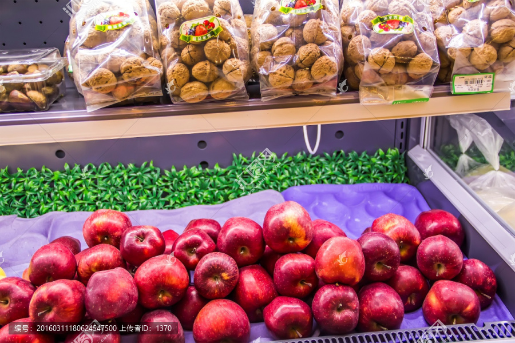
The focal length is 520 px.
Operator: What's the camera's distance to the green product label near 393,24?
Robot: Approximately 73.0 centimeters
Operator: Is the red apple near 451,303's width bigger than 20 centimeters?
Robot: No
Operator: Along whichever side is longest, how long is the green product label near 393,24?
Robot: Approximately 5.9 centimeters
